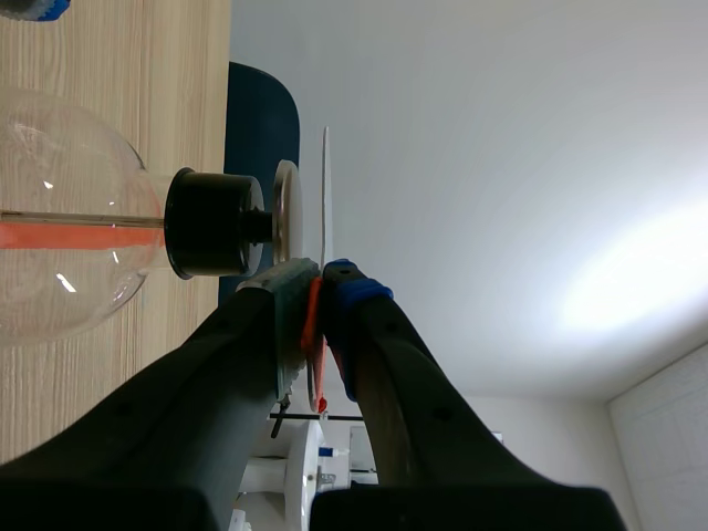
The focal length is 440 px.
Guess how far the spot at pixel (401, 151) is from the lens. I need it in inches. It's about 45.8 in away.
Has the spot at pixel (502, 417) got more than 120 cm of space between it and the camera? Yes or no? yes
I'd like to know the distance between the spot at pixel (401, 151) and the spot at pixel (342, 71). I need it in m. Somewhere around 0.267 m.
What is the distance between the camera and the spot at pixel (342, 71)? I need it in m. Looks like 0.995 m.
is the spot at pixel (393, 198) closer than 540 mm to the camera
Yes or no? no
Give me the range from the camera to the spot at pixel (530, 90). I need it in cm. I'd estimate 101.4 cm.
